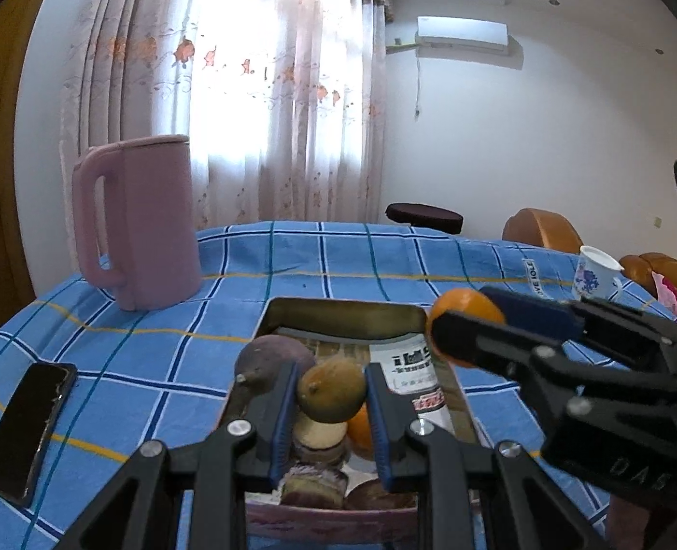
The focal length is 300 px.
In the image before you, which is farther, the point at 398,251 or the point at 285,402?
the point at 398,251

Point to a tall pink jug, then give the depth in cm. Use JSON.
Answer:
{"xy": [142, 223], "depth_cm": 28.6}

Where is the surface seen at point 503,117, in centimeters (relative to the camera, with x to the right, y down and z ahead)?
(141.9, -138.2, 199.0)

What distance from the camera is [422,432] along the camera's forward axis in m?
0.072

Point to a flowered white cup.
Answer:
[596,274]

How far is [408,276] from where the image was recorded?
444 mm

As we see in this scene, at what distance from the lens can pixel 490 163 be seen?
86.20 inches

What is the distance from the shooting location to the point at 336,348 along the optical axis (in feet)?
0.910

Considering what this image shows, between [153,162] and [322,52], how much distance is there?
5.549 ft

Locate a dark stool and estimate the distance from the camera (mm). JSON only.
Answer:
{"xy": [424, 216], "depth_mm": 2036}

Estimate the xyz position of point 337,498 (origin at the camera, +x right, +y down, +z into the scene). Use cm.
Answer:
(0.0, 10.9, 11.5)

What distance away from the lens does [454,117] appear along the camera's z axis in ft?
7.185

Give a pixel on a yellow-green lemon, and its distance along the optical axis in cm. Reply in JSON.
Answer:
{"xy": [332, 390], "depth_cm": 9.9}

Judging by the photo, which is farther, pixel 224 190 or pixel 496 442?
pixel 224 190

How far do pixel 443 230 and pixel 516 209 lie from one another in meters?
0.841

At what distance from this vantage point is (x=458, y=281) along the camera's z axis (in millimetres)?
446

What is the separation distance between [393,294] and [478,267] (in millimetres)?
184

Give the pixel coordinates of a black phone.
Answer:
(28, 431)

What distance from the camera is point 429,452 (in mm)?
64

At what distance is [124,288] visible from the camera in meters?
0.296

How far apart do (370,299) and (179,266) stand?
0.252 m

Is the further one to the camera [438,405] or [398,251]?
[398,251]

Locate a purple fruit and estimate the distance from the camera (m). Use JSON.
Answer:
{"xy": [272, 356], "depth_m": 0.151}
